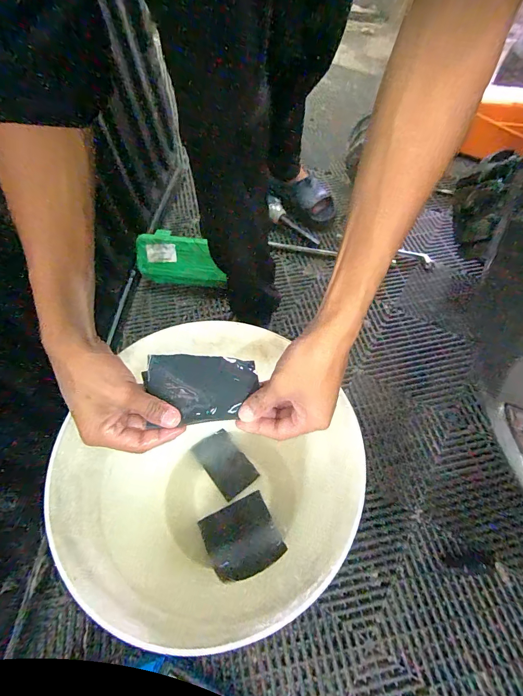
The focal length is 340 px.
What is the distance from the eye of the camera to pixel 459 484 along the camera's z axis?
57.6 centimetres

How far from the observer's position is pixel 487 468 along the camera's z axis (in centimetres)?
58.7

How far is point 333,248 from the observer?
2.929 ft

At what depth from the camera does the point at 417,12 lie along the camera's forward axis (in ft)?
0.776

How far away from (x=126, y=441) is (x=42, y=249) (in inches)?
7.27

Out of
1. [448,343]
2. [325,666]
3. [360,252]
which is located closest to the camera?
[360,252]

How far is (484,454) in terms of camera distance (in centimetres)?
60.0

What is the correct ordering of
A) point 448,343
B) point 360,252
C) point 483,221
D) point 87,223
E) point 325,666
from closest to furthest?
point 360,252, point 87,223, point 325,666, point 483,221, point 448,343

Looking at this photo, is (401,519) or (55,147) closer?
(55,147)

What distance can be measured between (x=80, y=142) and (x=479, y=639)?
2.491 ft

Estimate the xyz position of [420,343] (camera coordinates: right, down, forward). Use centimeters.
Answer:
(33.5, -0.9, 72.4)

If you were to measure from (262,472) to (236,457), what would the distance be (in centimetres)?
5.3

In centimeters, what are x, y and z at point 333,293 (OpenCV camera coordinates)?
(6.3, -4.8, 30.0)

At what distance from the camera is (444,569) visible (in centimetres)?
51.8

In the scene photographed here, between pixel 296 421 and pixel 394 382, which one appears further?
pixel 394 382

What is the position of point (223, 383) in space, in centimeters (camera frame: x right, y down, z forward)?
(-4.0, 3.8, 36.2)

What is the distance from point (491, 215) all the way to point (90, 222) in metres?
0.652

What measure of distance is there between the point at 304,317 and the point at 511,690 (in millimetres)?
651

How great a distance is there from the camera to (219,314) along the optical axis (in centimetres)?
79.6

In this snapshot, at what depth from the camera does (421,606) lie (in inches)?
19.49

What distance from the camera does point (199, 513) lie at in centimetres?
54.9

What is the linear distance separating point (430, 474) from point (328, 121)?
1319mm

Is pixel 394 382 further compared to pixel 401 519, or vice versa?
pixel 394 382
